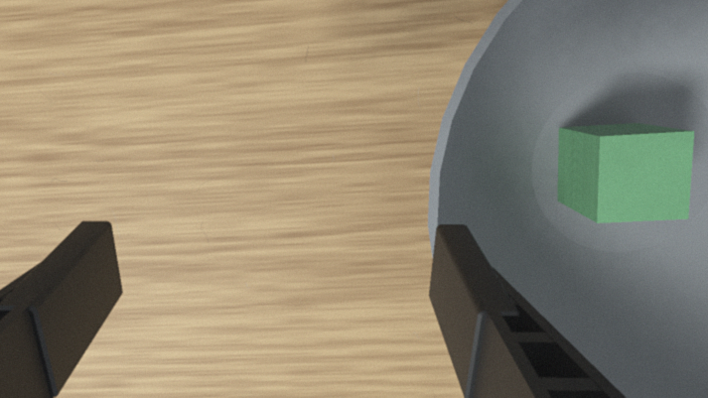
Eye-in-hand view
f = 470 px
teleop check: sideways distance from claw to the cube @ (626, 172), in cm? 12.3 centimeters to the right
teleop check: sideways distance from claw to the bowl @ (610, 64), in cm? 13.2 centimeters to the right
teleop check: sideways distance from claw to point (270, 133), in cm? 1.2 centimeters to the left
Does the TCP fall short of the bowl @ (610, 64) after 6 centimeters along its heading? Yes or no? yes
Forward distance along the gripper's pointing direction, fingertips to the cube @ (626, 172), in cm? around 6.5 centimeters
